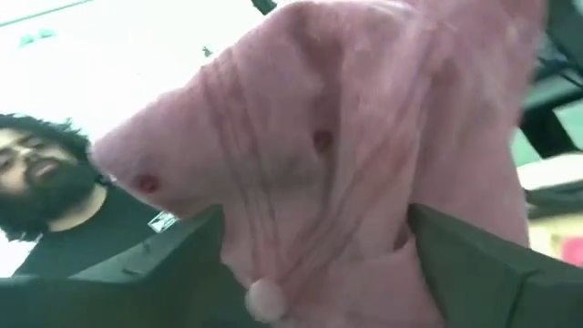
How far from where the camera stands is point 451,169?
4.05 inches

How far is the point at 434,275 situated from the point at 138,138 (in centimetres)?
10.3

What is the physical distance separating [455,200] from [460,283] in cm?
3.5

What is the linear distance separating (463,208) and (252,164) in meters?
0.076

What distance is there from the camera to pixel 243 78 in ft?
0.308

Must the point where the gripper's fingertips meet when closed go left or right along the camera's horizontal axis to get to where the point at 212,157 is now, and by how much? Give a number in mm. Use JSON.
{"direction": "left", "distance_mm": 35}

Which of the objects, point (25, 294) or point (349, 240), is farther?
point (349, 240)

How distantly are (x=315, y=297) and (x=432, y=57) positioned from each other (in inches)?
3.46

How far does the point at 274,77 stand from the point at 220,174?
0.119ft

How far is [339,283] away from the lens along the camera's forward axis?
9.8 cm

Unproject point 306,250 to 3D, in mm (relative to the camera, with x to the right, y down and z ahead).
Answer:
(6, 28, 100)

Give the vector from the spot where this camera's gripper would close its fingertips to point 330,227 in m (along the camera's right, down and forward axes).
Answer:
(0.003, 0.002, -0.011)

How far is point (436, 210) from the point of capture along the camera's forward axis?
0.342ft

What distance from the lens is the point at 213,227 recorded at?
3.65 inches

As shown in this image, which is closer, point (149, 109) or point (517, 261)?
point (517, 261)

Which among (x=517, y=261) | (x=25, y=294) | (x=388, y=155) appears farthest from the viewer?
(x=388, y=155)

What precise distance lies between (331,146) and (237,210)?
40mm

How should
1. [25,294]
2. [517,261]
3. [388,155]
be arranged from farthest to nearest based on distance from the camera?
[388,155] → [517,261] → [25,294]

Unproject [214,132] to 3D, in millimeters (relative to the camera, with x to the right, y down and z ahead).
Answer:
(-24, -11, 96)

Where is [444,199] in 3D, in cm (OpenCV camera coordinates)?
(5.5, 1.2, 10.4)

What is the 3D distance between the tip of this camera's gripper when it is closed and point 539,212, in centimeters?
68.8

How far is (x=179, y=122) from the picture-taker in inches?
3.74

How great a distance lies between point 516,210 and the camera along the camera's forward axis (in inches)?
4.24

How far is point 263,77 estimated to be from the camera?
0.309 feet

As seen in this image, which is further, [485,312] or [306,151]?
[306,151]

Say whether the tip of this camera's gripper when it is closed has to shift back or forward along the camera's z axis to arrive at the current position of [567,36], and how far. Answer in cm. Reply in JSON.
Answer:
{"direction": "forward", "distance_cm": 35.4}

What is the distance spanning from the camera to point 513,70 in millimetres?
111
